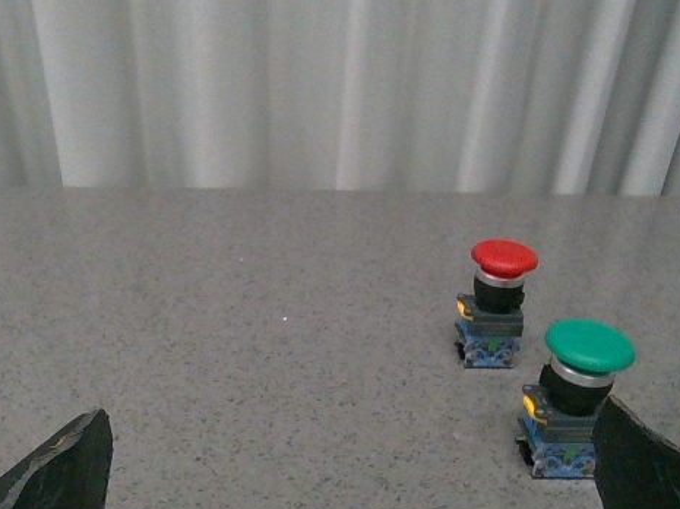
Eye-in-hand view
Operator: Find the depth of the green button seen at (590,347). Give it in centimetres.
Robot: 26.8
Operator: need to line the fingers up with the red button seen at (502,259), which way, left or right?
Robot: right
Operator: left shift needed to align gripper with the green button seen at (590,347)?
Robot: no
